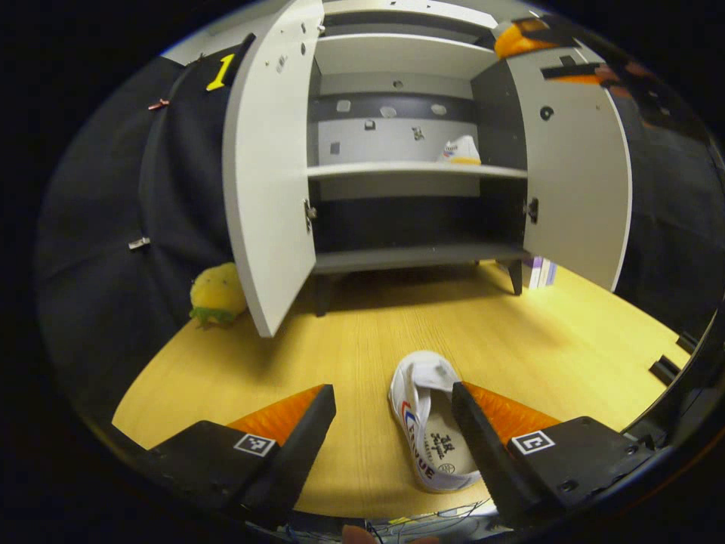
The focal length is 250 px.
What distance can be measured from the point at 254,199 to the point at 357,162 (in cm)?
51.5

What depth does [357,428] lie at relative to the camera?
23.9 cm

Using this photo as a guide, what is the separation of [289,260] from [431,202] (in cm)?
50.5

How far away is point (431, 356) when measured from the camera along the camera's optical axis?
32.9cm

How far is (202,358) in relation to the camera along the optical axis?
367 mm

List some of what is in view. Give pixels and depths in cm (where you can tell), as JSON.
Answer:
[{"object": "yellow plush toy", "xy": [217, 295], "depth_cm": 46.5}, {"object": "wooden floor", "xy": [360, 341], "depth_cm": 41.3}, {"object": "shoe cabinet", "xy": [398, 159]}]

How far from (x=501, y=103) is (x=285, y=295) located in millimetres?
705

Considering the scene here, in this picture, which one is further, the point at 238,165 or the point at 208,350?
the point at 208,350

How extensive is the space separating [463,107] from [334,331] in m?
0.811

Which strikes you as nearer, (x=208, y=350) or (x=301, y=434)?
(x=301, y=434)

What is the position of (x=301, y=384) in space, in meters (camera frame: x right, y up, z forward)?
(-0.095, -0.189, 0.317)

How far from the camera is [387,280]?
647 mm

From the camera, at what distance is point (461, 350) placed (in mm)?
354

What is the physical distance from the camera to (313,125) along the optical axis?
518mm

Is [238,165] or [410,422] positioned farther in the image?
[410,422]

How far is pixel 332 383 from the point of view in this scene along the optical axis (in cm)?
31.8

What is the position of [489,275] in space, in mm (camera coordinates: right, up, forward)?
(361, -11, 620)

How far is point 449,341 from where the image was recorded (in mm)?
383
